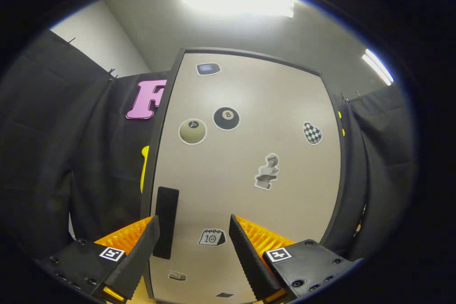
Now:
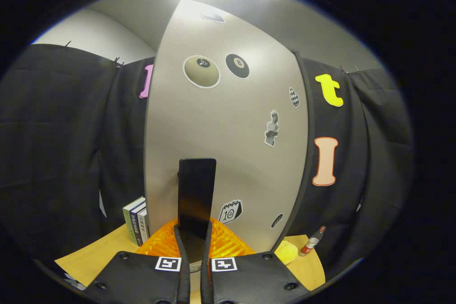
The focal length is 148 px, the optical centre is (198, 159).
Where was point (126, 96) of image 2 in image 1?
[112, 114]
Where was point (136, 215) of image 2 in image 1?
hidden
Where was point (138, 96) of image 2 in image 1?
[125, 116]
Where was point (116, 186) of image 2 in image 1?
[89, 215]
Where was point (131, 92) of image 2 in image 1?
[117, 109]
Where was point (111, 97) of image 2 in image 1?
[95, 115]
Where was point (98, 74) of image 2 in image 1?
[88, 87]
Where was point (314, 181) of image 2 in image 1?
hidden
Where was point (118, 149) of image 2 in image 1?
[92, 172]
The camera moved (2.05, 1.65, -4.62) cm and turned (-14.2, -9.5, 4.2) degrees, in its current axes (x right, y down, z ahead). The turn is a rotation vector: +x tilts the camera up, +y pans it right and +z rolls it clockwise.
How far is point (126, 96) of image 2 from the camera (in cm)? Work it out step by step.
In image 1: (112, 114)
Lens distortion: too large to triangulate
Depth ~ 79.0 cm
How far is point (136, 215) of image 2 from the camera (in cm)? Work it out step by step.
In image 1: hidden, so can't triangulate
Depth ~ 49.6 cm
